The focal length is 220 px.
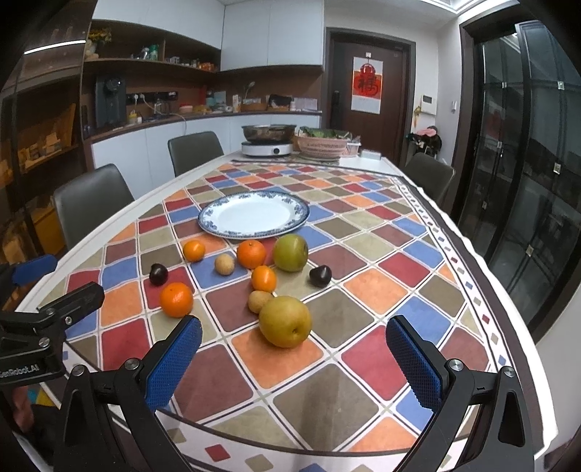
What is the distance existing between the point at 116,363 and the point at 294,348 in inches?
7.64

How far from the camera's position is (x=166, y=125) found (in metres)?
1.098

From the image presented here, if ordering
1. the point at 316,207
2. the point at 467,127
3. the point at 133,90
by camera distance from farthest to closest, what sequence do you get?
the point at 467,127 > the point at 133,90 > the point at 316,207

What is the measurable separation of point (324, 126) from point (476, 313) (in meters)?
2.274

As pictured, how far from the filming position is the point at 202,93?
74.31 inches

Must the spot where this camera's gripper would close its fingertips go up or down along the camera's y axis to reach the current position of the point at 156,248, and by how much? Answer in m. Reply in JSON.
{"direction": "up", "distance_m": 0.040}

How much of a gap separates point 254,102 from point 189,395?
246.9 cm

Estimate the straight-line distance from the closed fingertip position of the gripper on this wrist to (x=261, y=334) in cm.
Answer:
10.5

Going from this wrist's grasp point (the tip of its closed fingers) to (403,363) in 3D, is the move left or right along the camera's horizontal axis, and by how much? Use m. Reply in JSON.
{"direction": "right", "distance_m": 0.049}

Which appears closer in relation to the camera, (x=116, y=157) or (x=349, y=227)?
(x=349, y=227)

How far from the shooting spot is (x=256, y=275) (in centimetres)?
25.7

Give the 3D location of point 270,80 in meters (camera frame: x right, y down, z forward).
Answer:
(-0.248, -1.786, 1.859)

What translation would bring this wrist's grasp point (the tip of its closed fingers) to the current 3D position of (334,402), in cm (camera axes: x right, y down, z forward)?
(3.4, 9.2, 2.7)

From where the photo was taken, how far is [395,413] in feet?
0.465

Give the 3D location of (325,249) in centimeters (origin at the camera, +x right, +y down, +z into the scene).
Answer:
(5.0, -0.2, 35.0)

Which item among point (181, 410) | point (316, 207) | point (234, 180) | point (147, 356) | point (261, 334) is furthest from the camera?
point (234, 180)

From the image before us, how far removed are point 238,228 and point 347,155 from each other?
888 millimetres

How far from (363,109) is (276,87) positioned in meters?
0.980

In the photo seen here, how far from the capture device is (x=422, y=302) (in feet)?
0.835

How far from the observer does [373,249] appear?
354 millimetres

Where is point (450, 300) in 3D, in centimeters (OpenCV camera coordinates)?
(22.1, 7.1, 25.6)

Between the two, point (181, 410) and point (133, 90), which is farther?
point (133, 90)

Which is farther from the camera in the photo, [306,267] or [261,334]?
[306,267]

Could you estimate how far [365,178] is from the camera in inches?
28.85

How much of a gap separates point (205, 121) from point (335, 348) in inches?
74.53

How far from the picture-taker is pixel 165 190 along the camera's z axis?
589 millimetres

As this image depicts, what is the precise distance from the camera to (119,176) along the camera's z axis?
0.742 meters
